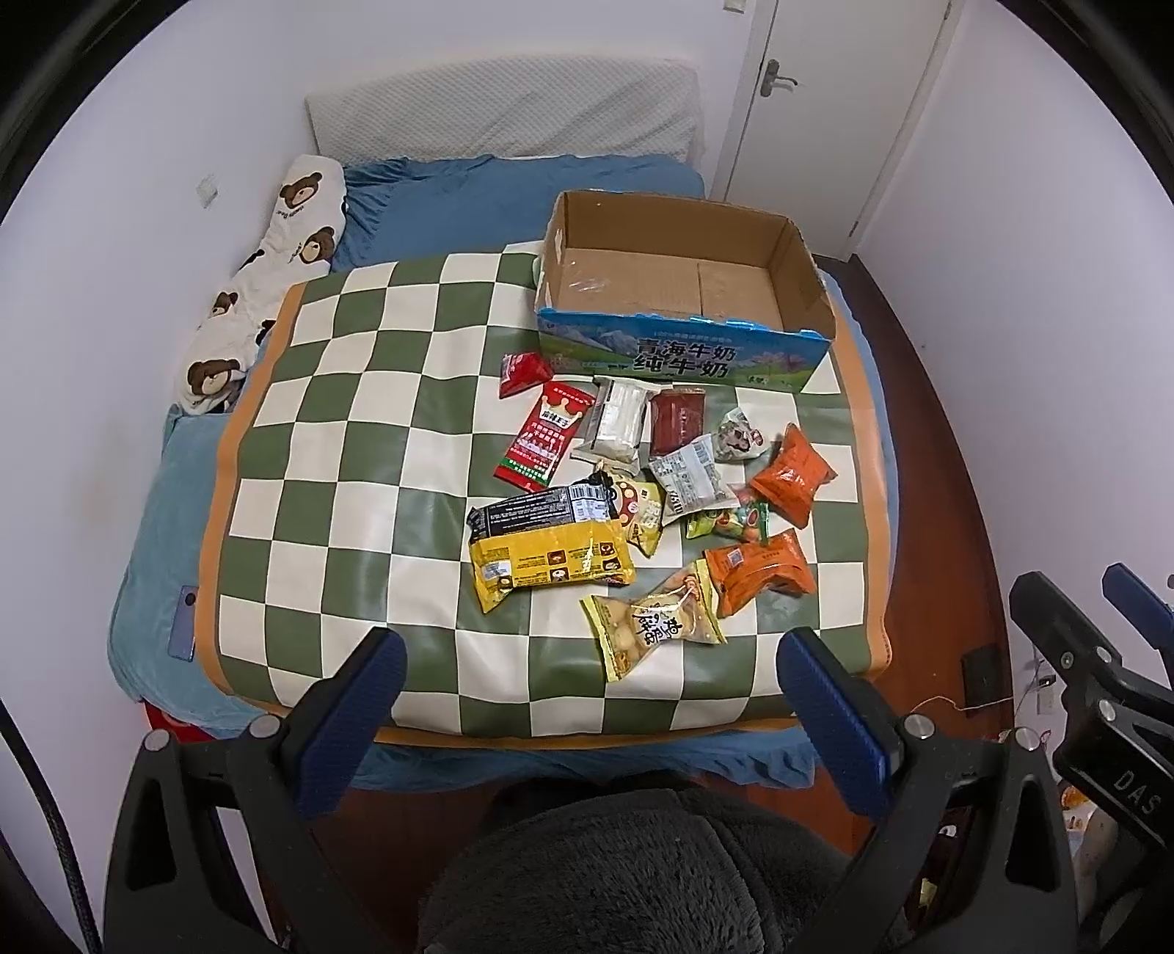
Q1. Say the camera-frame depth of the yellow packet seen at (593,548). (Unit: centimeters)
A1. 37.2 cm

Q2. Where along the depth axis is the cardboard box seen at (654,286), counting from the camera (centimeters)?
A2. 51.3 cm

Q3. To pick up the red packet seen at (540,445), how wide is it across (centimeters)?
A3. 4.8 cm

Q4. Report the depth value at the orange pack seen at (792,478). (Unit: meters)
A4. 0.382 m

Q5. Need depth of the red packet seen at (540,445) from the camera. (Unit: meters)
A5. 0.424 m

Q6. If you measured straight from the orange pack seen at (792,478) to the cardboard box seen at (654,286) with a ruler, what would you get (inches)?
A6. 11.6 in

